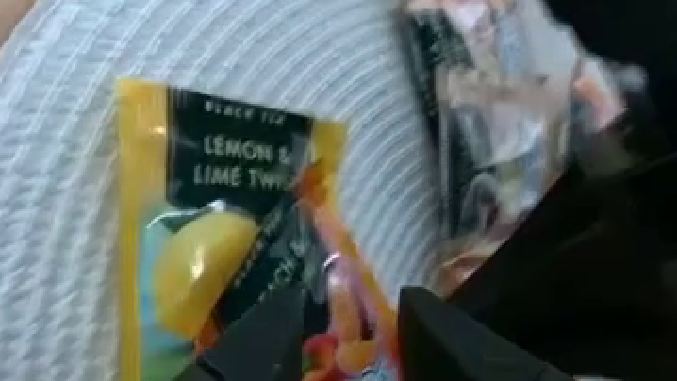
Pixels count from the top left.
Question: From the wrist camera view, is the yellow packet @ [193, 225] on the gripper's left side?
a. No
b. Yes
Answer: b

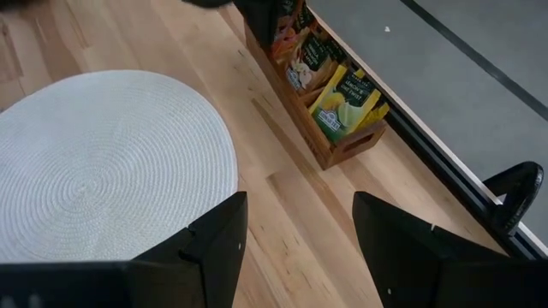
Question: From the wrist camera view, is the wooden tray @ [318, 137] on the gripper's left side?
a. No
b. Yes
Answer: a

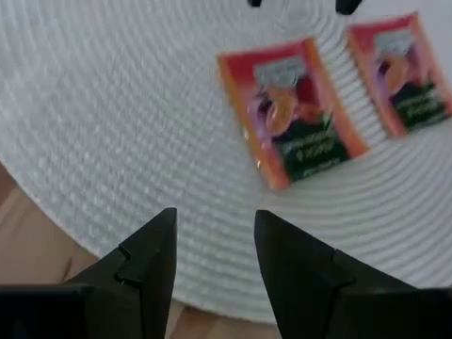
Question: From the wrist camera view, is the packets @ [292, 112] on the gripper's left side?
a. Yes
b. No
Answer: b

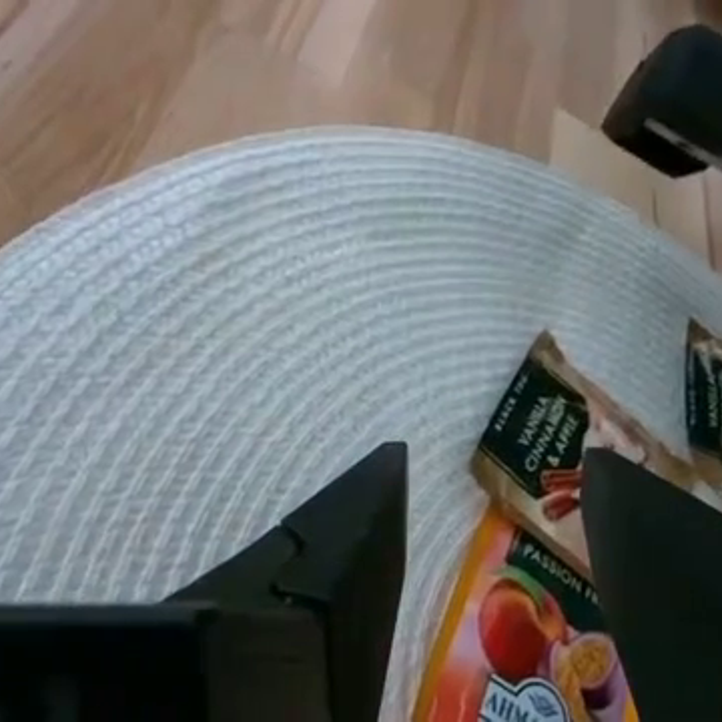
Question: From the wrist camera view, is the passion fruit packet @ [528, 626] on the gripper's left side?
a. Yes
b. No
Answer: b

